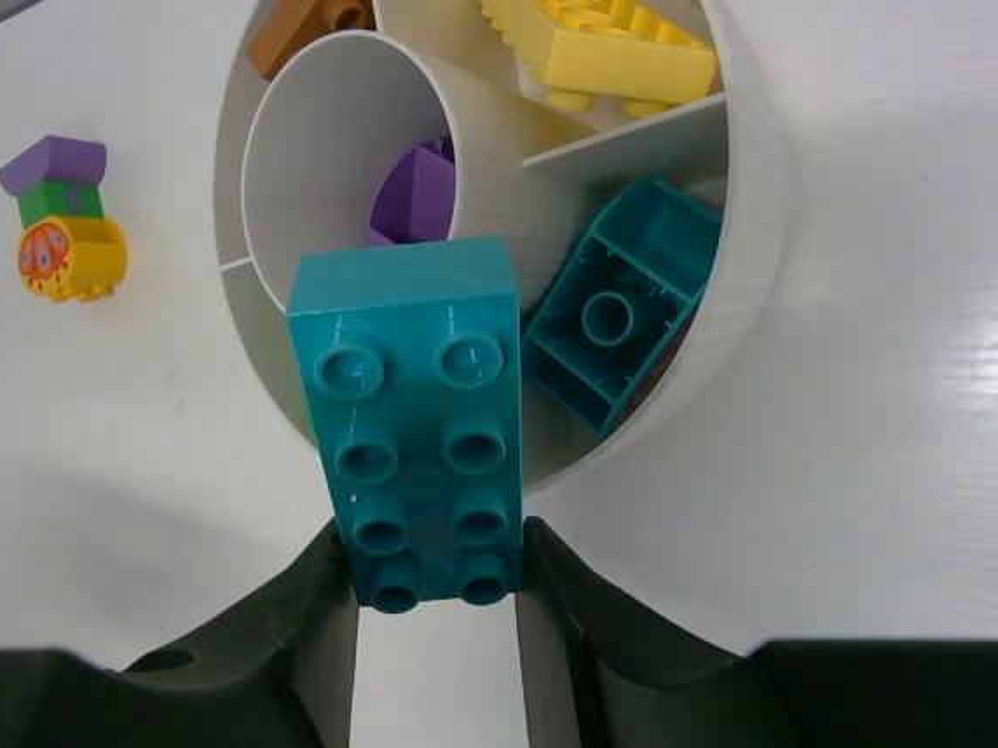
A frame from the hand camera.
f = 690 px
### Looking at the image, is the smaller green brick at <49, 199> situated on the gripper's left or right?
Left

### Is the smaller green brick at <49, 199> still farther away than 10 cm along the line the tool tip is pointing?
Yes

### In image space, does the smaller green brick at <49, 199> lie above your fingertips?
Yes

